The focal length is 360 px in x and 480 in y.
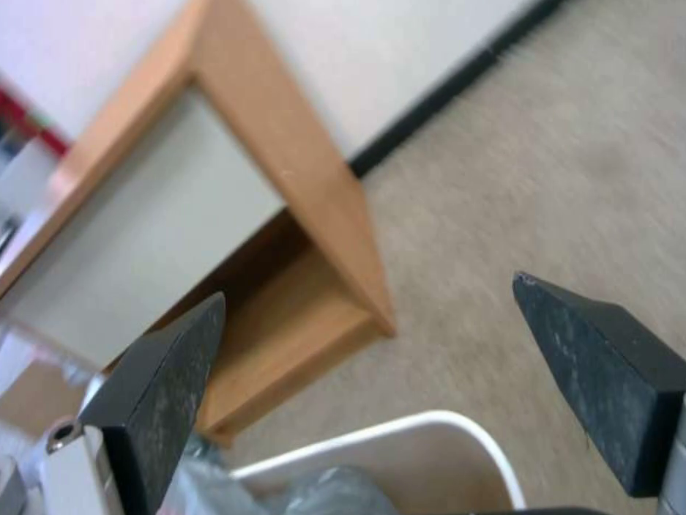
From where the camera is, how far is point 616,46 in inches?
25.56

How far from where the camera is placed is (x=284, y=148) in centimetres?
49.1

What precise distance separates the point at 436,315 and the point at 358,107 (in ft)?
1.35

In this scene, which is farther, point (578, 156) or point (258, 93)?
point (578, 156)

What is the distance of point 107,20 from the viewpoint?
631mm

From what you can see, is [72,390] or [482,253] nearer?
[482,253]

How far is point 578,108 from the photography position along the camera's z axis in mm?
637

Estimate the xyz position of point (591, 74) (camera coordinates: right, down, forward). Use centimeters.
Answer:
(46.0, -25.4, 65.4)

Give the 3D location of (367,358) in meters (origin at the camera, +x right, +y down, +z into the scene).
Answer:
(0.044, 0.138, 0.651)

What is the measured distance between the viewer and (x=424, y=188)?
76.2cm

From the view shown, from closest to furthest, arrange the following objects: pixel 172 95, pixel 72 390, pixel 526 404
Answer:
1. pixel 172 95
2. pixel 526 404
3. pixel 72 390

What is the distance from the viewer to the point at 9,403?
1.02m

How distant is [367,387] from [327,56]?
1.663ft

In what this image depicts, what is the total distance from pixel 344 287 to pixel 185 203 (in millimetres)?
308

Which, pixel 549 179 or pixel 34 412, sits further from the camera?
pixel 34 412

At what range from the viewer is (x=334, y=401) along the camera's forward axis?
2.120ft

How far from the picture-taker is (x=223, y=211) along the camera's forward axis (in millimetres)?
458

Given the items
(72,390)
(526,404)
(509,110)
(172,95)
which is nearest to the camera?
(172,95)

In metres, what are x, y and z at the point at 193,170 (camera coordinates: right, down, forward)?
(-0.176, -0.077, 0.418)

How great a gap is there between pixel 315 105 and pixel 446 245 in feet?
1.21

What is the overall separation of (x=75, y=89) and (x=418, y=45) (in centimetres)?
69.3

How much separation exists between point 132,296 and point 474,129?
678mm

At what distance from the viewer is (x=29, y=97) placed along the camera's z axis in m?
0.67
